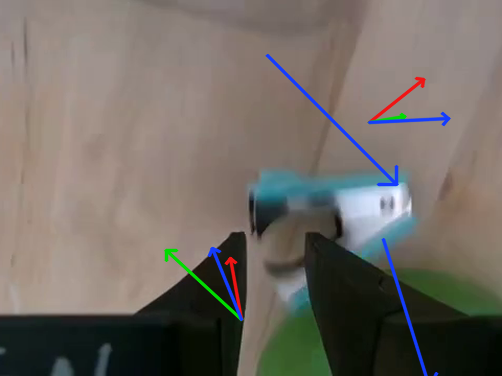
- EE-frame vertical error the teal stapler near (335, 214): Up 0.8 cm
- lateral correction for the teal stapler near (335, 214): Right 2.0 cm
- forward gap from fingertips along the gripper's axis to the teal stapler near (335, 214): 1.1 cm
